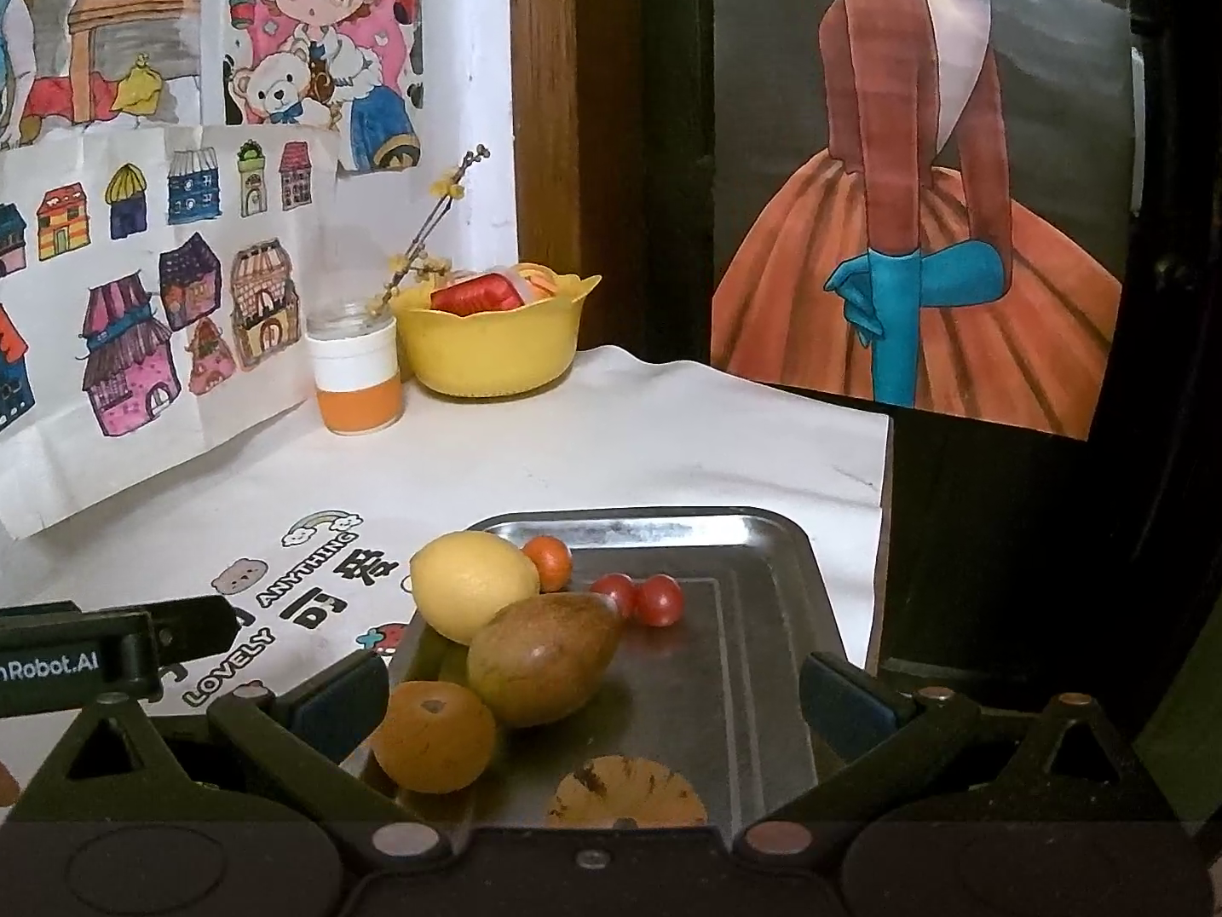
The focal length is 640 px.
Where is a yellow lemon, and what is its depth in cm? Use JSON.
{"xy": [473, 585], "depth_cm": 28.2}
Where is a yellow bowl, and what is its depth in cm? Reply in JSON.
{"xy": [493, 345], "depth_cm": 54.9}
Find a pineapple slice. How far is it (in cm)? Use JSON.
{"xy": [627, 797], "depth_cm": 17.8}
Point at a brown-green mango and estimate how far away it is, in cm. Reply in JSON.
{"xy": [544, 659], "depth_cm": 24.1}
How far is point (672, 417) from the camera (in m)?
0.569
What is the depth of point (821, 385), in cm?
87.0
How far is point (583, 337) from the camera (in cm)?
73.9
